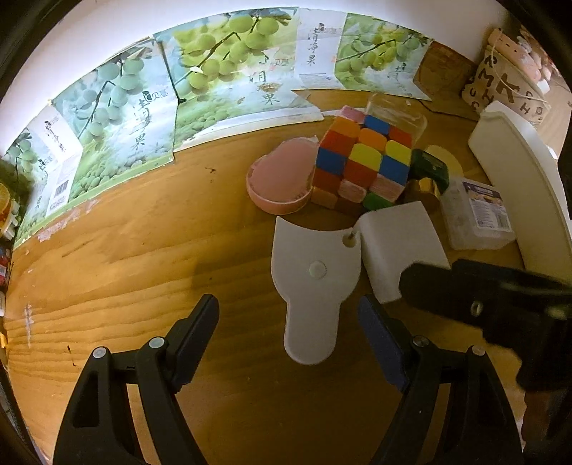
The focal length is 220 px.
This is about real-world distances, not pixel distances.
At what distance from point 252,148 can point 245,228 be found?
0.078m

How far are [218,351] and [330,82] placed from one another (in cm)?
31.6

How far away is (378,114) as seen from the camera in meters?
0.132

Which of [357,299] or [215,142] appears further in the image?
[215,142]

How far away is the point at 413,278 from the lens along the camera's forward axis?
3.10 inches

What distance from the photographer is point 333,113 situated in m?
0.205

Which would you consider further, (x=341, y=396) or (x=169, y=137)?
(x=169, y=137)

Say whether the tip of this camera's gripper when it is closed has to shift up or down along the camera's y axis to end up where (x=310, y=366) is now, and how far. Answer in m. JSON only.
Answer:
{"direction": "down", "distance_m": 0.045}

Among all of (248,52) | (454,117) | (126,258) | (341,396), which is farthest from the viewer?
(454,117)

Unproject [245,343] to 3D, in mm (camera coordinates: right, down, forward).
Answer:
(-26, 65, 124)

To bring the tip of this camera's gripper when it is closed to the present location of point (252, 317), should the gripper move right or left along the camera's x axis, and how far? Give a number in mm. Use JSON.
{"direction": "left", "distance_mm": 21}

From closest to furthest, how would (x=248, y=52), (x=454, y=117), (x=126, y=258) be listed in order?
(x=126, y=258)
(x=248, y=52)
(x=454, y=117)

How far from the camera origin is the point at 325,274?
4.82 inches

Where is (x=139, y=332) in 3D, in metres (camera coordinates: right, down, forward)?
(-0.104, 0.066, 0.121)

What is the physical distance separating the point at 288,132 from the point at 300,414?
0.228 m

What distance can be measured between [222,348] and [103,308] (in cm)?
10.6

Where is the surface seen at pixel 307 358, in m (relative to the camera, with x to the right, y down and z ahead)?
(0.011, 0.066, 0.109)

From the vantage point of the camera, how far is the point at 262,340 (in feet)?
0.412

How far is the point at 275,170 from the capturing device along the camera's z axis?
0.499 ft

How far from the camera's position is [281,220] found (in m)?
0.134

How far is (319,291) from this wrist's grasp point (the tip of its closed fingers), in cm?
2.2

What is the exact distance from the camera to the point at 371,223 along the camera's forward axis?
0.410 ft

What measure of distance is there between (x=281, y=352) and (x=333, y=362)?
0.034 m

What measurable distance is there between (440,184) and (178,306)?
0.694 ft

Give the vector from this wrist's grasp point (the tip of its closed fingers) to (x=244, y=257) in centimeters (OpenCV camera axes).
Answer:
(-2.8, -2.3, 1.4)

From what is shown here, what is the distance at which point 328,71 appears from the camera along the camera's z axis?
0.230 m

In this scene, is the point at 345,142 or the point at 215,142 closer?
the point at 345,142
